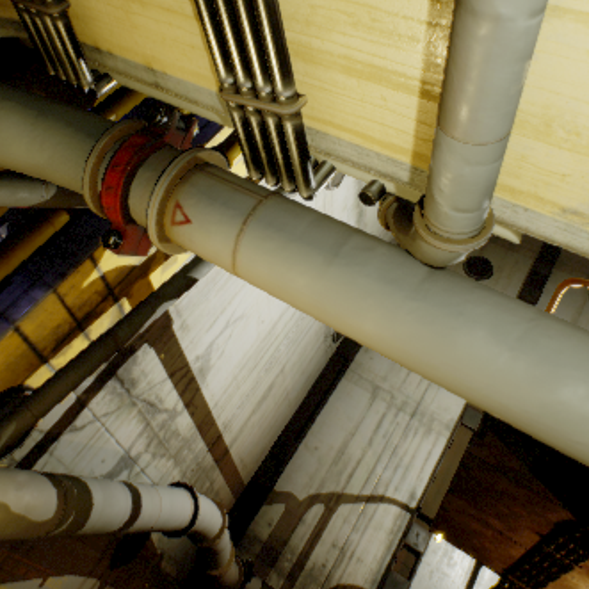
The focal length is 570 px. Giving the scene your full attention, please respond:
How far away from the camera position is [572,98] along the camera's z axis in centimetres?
182

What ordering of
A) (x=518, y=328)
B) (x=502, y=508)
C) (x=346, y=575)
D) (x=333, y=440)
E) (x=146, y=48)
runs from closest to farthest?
1. (x=518, y=328)
2. (x=146, y=48)
3. (x=502, y=508)
4. (x=346, y=575)
5. (x=333, y=440)

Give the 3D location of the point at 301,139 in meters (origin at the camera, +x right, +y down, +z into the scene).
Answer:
(0.03, -0.73, 2.56)

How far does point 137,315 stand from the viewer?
6060 millimetres

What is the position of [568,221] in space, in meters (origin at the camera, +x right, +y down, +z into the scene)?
(1.06, -0.30, 2.23)

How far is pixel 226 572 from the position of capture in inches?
404

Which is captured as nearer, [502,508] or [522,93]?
[522,93]

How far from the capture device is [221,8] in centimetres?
215

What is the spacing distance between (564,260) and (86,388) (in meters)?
14.3

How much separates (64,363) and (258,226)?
13.5 ft

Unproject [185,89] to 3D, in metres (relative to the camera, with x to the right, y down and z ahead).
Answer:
(-0.60, -1.13, 2.98)

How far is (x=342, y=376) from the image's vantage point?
49.6ft

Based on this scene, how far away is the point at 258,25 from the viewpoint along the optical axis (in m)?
2.13

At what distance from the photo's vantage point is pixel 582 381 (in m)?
2.27

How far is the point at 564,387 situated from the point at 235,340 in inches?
298

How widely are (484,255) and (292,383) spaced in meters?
7.33

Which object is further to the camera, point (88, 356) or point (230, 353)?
point (230, 353)

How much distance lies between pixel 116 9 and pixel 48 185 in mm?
1881

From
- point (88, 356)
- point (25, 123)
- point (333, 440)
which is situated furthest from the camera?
point (333, 440)

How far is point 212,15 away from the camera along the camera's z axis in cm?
224

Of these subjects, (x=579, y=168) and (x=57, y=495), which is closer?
(x=579, y=168)

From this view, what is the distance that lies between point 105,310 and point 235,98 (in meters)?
4.24

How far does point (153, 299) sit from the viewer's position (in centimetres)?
620
